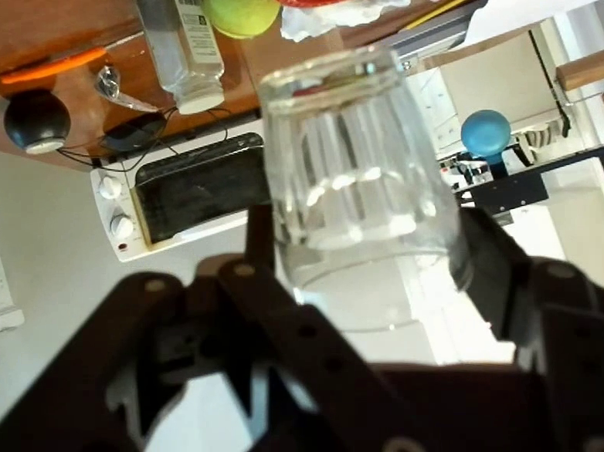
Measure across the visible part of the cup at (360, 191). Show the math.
Actual size ≈ 4.4 cm
Edge pixels: (274, 220), (438, 165)
Size in pixels = sqrt((438 - 274)^2 + (220 - 165)^2) = 173 px
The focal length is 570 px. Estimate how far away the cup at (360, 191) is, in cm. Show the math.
Depth = focal length * actual size / size in pixels = 570 * 4.4 / 173 = 14.5 cm
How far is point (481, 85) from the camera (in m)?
3.205
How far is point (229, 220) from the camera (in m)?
1.091
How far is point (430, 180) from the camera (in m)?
0.142
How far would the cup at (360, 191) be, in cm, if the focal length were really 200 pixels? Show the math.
Depth = focal length * actual size / size in pixels = 200 * 4.4 / 173 = 5.1 cm
